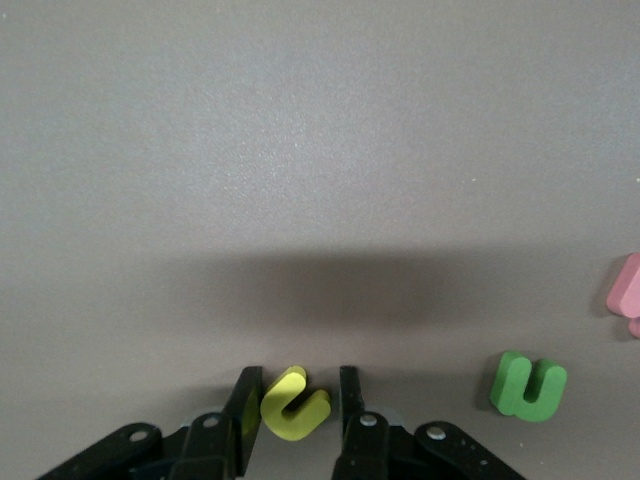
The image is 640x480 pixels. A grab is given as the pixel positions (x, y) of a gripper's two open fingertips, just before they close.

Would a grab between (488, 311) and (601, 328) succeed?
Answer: No

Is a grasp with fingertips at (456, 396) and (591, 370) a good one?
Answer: Yes

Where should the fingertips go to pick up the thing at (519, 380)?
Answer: [[469, 369], [578, 398]]

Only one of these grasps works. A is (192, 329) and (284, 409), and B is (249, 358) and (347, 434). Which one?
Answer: B

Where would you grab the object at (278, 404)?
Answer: [[263, 368], [327, 431]]

